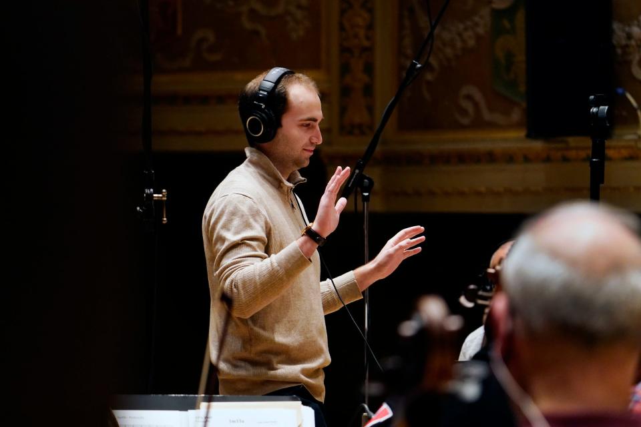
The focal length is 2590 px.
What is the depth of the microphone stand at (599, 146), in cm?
644.1
